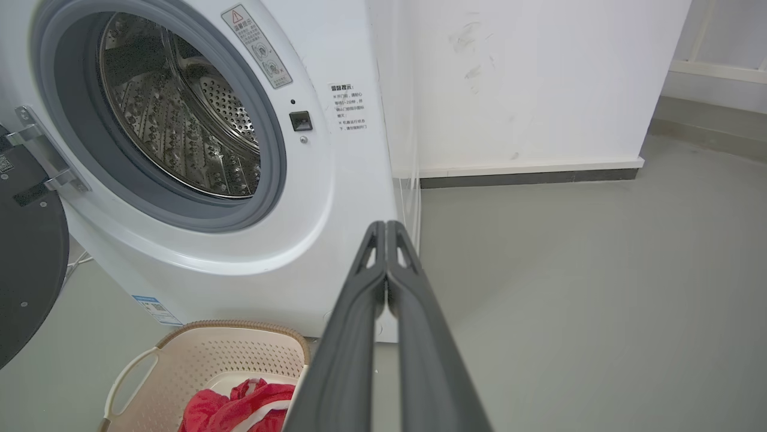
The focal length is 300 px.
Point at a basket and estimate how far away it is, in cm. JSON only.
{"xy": [198, 354], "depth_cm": 56.9}
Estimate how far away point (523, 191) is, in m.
0.95
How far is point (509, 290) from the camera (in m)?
0.68
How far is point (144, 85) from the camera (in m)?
0.61
